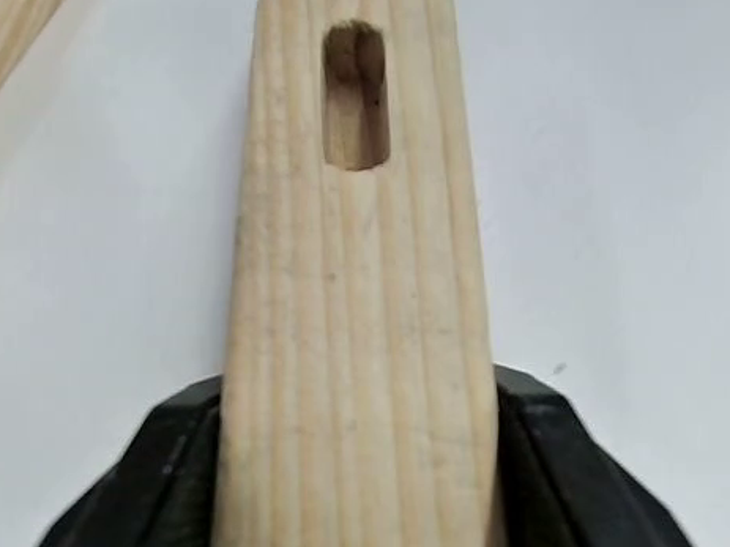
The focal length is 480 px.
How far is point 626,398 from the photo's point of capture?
0.107 m

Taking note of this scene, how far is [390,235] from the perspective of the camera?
8.2 centimetres

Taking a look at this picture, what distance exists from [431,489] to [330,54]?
0.290ft

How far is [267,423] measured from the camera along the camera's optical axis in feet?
0.227

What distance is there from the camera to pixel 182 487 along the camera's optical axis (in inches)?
2.35

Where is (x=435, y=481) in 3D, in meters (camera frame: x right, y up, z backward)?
(0.010, -0.030, -0.065)

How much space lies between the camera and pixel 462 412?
6.9 centimetres

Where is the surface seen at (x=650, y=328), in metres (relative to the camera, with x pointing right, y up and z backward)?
(0.072, -0.014, -0.118)

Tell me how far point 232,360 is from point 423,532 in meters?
0.038

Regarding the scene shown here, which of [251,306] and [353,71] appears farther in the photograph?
[353,71]

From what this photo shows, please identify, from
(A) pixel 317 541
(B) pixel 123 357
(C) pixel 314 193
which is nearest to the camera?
(A) pixel 317 541

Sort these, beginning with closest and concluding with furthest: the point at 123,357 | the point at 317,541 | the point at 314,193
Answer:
1. the point at 317,541
2. the point at 314,193
3. the point at 123,357

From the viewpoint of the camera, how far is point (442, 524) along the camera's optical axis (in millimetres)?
63

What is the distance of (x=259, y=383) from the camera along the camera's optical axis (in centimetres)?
7.2

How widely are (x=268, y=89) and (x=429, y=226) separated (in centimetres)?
4.2

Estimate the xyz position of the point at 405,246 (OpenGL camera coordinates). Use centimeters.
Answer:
(0.7, 0.4, -8.1)

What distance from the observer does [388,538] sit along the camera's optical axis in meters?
0.062

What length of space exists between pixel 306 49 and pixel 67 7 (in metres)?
0.170

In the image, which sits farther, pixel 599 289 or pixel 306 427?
pixel 599 289

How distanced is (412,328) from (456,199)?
26mm

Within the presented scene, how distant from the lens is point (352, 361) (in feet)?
0.239

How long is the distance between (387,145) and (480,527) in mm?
67

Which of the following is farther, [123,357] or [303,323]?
[123,357]
